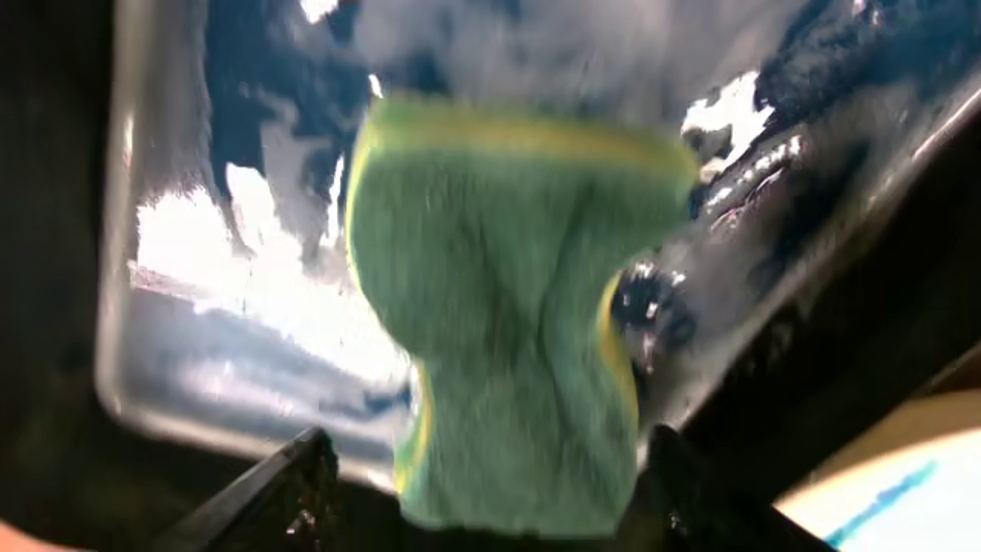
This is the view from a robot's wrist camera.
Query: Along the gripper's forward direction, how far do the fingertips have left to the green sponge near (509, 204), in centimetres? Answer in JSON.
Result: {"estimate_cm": 1.3}
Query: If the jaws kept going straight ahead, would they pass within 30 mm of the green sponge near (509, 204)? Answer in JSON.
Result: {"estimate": false}
